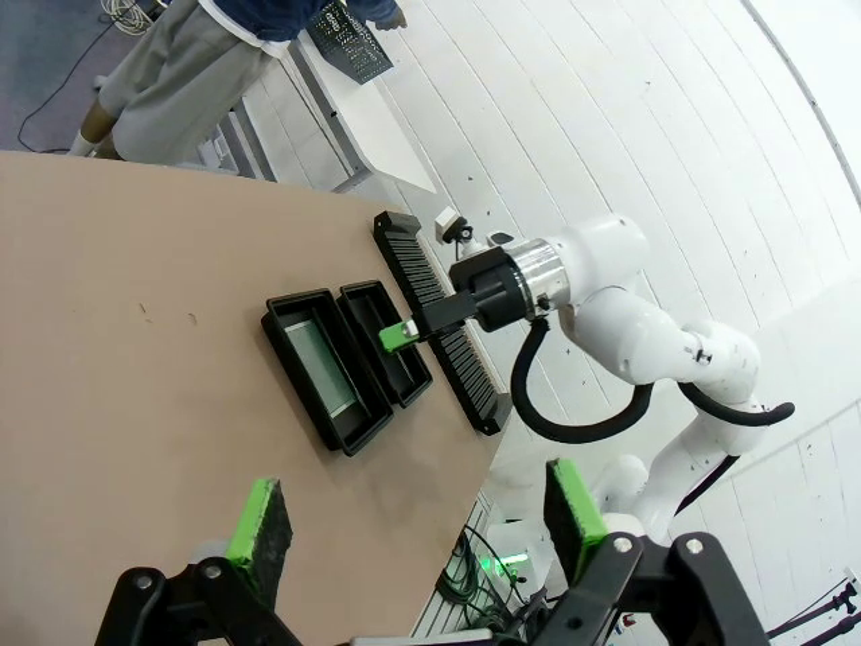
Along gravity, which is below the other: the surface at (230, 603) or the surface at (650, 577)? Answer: It's the surface at (230, 603).
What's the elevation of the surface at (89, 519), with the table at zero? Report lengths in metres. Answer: It's 0.000 m up.
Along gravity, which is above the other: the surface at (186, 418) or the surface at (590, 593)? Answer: It's the surface at (590, 593).
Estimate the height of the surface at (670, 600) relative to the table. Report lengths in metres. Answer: It's 0.315 m up.
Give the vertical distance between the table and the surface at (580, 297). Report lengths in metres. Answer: Its height is 0.302 m.
